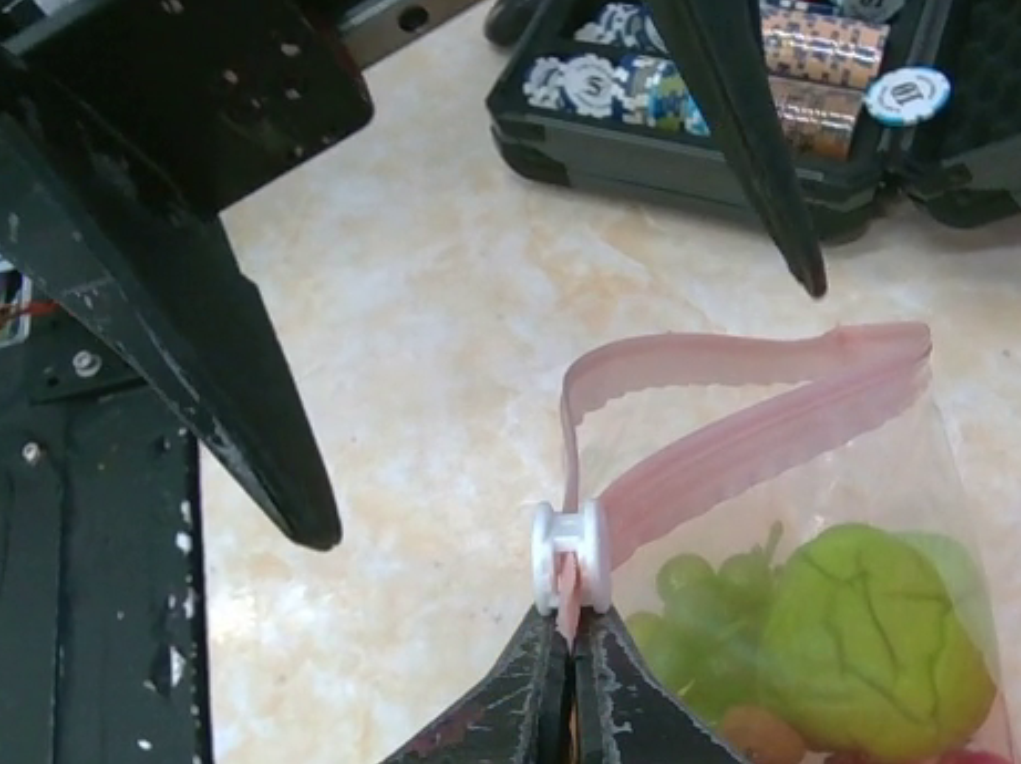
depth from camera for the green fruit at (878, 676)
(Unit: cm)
24.6

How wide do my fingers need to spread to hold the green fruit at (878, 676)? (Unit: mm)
55

